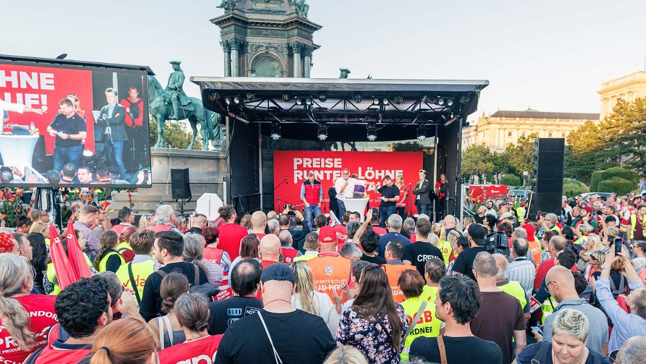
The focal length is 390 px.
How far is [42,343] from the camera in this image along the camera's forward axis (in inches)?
101

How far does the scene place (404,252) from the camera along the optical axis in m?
4.86

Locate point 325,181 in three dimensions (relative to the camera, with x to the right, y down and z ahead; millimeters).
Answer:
(126, -27, 15526)

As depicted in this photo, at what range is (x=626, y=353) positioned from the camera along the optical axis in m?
1.69

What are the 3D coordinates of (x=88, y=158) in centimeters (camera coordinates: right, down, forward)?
(-512, -52, 878)

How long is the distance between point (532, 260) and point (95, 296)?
504 centimetres

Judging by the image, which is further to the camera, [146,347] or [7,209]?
[7,209]

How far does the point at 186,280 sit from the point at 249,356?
0.99 meters

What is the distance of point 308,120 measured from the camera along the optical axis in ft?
45.3

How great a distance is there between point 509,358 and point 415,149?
12738 millimetres

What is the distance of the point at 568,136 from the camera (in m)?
48.9

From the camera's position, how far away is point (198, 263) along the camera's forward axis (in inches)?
153

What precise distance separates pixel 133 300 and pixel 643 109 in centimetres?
5263

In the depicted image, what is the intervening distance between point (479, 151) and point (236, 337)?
62.9m

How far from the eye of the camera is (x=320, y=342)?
7.23ft

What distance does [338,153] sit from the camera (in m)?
15.5

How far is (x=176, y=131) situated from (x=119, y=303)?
185 feet

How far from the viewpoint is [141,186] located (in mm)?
9203

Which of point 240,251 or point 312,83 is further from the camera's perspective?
point 312,83

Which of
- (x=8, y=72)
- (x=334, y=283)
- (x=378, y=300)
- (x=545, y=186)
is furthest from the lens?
(x=545, y=186)

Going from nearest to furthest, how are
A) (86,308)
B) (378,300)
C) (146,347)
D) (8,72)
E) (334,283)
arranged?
(146,347) < (86,308) < (378,300) < (334,283) < (8,72)

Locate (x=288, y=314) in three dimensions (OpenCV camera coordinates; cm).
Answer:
(-19, 75, 224)

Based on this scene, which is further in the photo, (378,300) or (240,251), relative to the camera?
(240,251)
